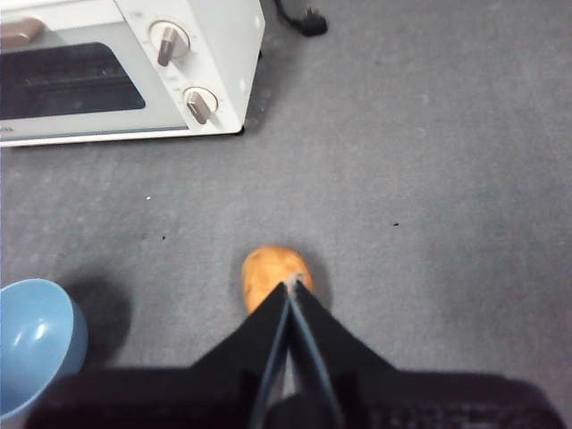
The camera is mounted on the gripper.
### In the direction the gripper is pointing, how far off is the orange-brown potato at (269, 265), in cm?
18.8 cm.

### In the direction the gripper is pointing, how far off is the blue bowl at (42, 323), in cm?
22.4 cm.

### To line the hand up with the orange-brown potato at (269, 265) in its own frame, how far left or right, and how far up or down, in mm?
It's 20 mm to the left and 94 mm down in the gripper's frame.

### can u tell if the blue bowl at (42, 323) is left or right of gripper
It's left for the blue bowl at (42, 323).

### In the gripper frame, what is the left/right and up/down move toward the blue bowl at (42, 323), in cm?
Aligning the claw with the blue bowl at (42, 323) in the gripper frame takes 25.1 cm to the left and 17.9 cm down.

